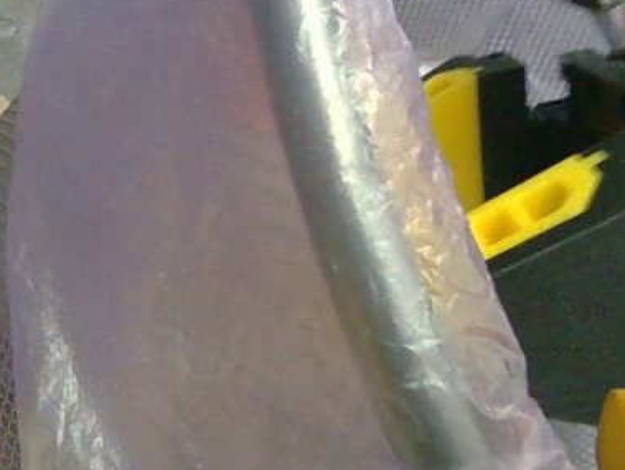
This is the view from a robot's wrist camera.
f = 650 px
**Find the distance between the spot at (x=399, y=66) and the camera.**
80 millimetres

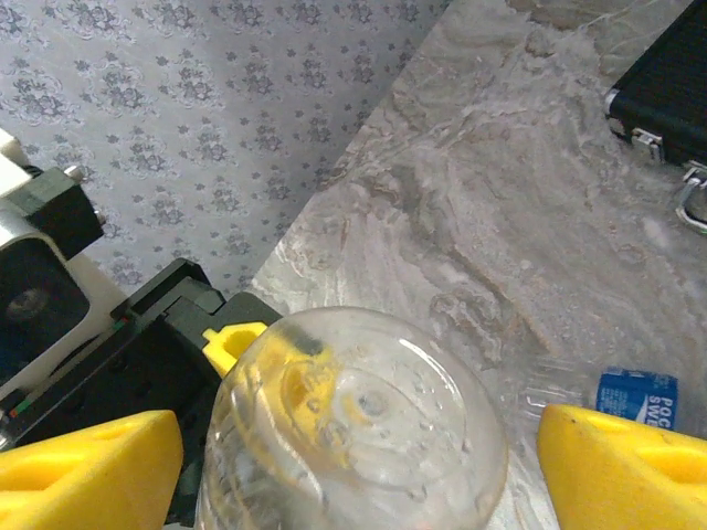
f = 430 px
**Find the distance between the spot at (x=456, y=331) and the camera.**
462 millimetres

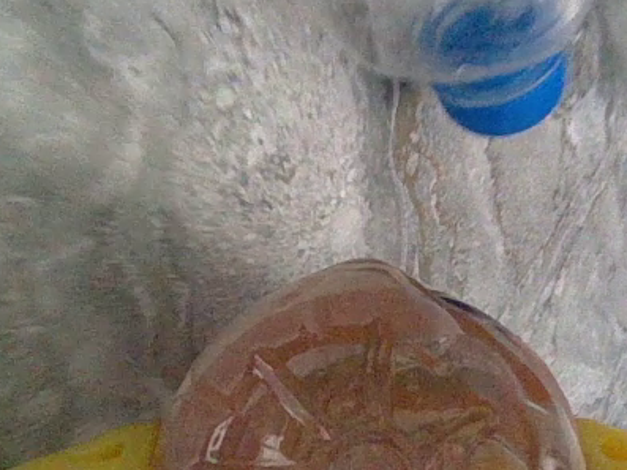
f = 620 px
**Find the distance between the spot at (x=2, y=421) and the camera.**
93 millimetres

